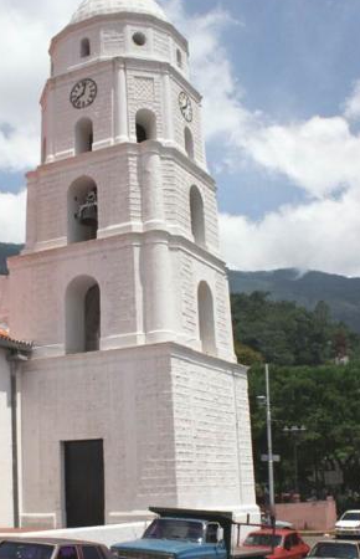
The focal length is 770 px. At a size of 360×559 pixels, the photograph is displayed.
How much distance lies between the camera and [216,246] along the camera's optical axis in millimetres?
29188

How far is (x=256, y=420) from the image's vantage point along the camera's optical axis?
5079 centimetres

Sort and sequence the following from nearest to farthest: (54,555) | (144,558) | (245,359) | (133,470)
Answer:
(54,555) → (144,558) → (133,470) → (245,359)

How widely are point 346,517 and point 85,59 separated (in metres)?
23.6

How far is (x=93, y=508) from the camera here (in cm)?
2363

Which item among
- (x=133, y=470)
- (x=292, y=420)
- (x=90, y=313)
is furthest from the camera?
(x=292, y=420)

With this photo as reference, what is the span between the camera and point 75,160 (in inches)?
1061

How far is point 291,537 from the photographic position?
22766mm

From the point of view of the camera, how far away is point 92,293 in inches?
1089

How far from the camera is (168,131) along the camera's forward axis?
2738cm

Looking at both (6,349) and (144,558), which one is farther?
(6,349)

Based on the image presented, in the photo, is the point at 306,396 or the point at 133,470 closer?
the point at 133,470

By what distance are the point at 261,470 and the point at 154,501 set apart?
34.3 metres

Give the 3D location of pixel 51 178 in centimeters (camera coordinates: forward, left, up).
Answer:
(2751, 454, 355)

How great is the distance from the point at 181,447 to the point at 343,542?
580cm

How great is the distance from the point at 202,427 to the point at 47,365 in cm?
542

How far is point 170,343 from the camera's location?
23271 mm

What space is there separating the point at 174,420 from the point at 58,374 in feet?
14.1

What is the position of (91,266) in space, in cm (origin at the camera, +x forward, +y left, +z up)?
(2558, 294, 43)

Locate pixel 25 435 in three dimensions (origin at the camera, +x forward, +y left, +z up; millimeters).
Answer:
(24379, 4992, -5020)

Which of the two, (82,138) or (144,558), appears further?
(82,138)

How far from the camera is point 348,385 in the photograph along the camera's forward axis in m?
50.1

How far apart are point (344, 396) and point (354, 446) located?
11.0 ft
